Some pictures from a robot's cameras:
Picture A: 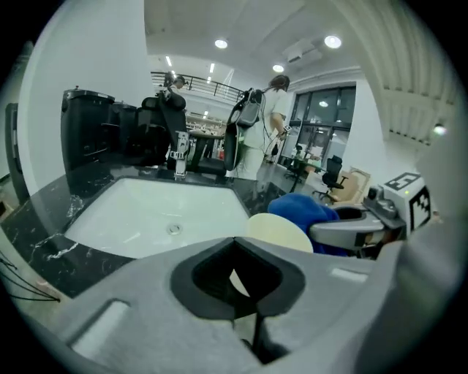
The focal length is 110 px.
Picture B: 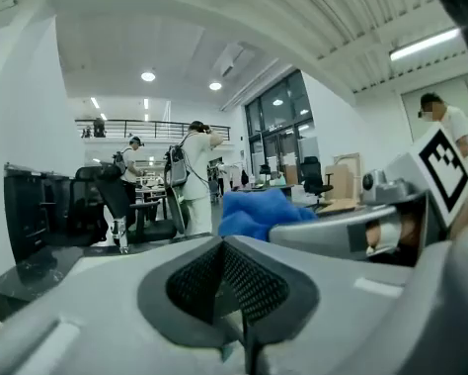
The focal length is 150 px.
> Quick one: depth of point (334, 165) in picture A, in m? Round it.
about 2.4 m
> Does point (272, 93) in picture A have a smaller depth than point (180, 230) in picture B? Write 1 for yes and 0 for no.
1
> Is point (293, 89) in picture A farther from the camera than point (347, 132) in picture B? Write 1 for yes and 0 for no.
1
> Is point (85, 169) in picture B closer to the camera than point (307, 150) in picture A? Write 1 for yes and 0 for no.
1
